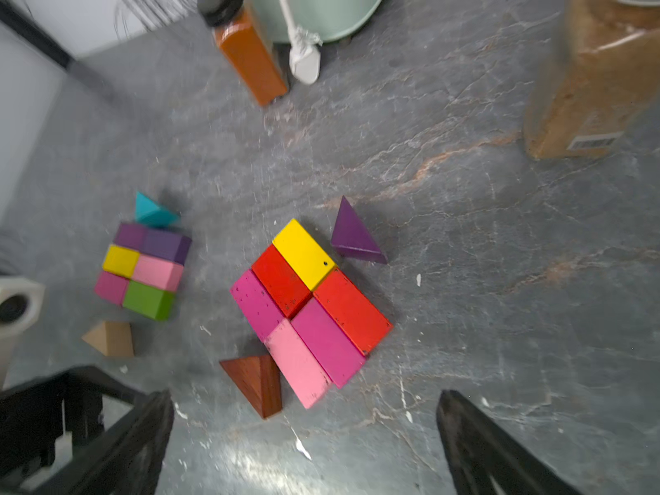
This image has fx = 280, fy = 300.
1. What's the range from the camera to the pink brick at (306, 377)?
21.3 centimeters.
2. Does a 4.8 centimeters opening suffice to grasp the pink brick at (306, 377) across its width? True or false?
True.
